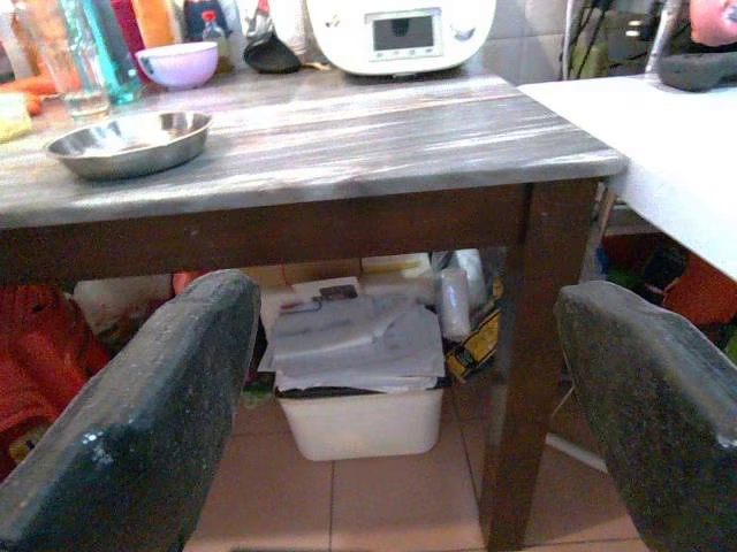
(1) Tell me if the white bin @ (356, 392) is beyond 100 centimetres from the camera. (Y/N)
Solution: N.
(2) From where the camera is, is point (112, 77) the more distant one compared to point (614, 313)? (Y/N)
Solution: Y.
(3) How far away from the viewer does point (130, 39) sit? A rough figure will do.
Solution: 82 centimetres.
